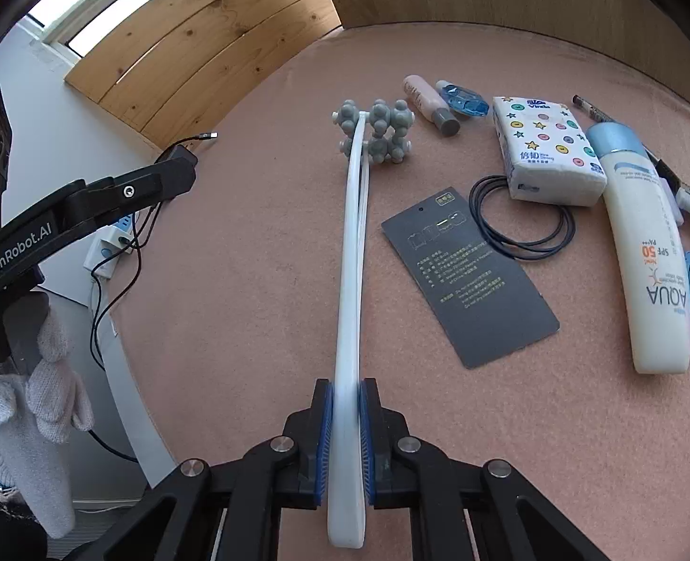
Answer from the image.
[INFO] farthest of pixel column 273, row 194 and pixel column 498, row 199: pixel column 273, row 194
[INFO] farther object (pixel column 182, row 237 | pixel column 483, row 380): pixel column 182, row 237
[INFO] pixel column 253, row 298 range from camera: 19 centimeters
[INFO] lens-to-pixel column 139, row 372 distance: 22 centimeters
[INFO] distance camera to pixel column 213, row 200: 26 centimeters
